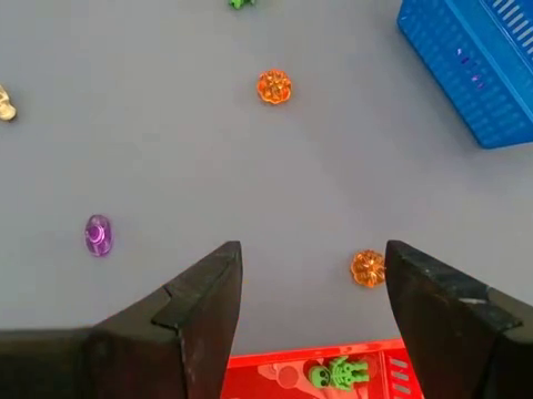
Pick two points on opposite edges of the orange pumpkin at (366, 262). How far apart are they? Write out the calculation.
True size ≈ 2.4 cm
Edge pixels: (366, 249), (366, 287)
Size in the image = 287 − 249 = 38 px
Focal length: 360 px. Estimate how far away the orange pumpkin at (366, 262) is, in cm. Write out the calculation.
Depth = focal length × true size ÷ size in the image = 360 × 2.4 ÷ 38 = 22.7 cm
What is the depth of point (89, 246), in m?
0.208
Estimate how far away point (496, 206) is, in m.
0.272
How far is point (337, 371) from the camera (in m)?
0.206
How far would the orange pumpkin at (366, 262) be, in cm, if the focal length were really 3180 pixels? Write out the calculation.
Depth = focal length × true size ÷ size in the image = 3180 × 2.4 ÷ 38 = 200.8 cm
